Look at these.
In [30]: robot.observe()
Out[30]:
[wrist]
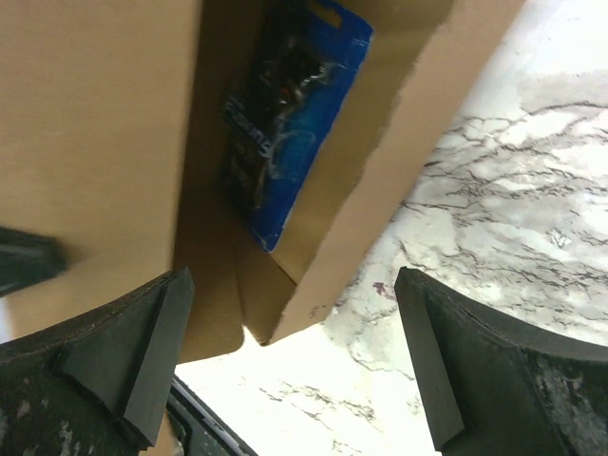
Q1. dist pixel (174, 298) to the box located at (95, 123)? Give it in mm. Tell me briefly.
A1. Close to 64 mm.

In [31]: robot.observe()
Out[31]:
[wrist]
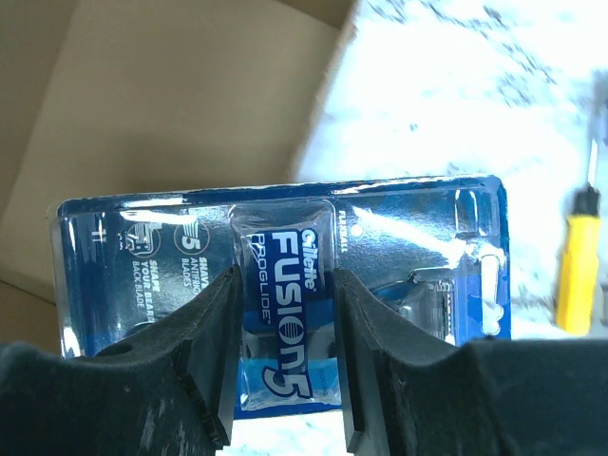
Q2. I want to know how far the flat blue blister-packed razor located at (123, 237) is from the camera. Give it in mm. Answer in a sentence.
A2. It's roughly 160 mm from the lens.

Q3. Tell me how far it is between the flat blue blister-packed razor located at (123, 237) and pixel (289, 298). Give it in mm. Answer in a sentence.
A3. They're about 79 mm apart.

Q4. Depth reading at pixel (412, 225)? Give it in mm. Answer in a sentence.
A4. Its depth is about 158 mm.

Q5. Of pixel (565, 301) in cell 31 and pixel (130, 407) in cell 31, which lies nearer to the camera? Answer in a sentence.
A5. Pixel (130, 407) in cell 31 is nearer.

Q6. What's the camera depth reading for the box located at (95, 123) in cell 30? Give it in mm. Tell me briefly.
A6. Looks like 106 mm.

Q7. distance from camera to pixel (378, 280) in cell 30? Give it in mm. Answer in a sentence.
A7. It's 270 mm away.

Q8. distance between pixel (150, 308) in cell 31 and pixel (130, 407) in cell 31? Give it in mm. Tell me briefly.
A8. Straight line: 119 mm.

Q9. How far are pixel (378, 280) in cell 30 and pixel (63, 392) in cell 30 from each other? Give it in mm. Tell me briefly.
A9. Just about 220 mm.

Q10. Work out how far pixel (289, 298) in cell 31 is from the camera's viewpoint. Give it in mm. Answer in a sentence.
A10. The depth is 139 mm.

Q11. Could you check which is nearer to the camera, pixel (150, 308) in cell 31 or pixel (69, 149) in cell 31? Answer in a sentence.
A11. It's pixel (150, 308) in cell 31.

